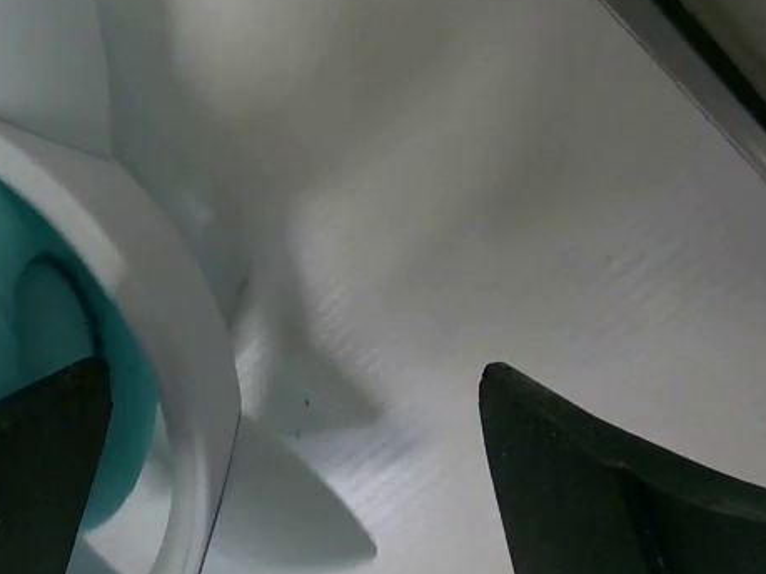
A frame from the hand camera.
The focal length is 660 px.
If a spotlight crossed the photo starting at the left edge, would it light the headphones before or after lighting the centre?
before
If the camera panned left, would the pointed ear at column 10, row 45's distance from the centre of the view grow?
no
Where should a robot be, right or left of the pointed ear, to push it away from the side edge of the picture it's nearest?
left
Say someone nudges the headphones straight toward the middle of the picture. Would it slide left or right?
right
In OpenGL-style texture coordinates with v = 0 at the bottom of the image, which has the greater v, the headphones or the pointed ear?
the pointed ear
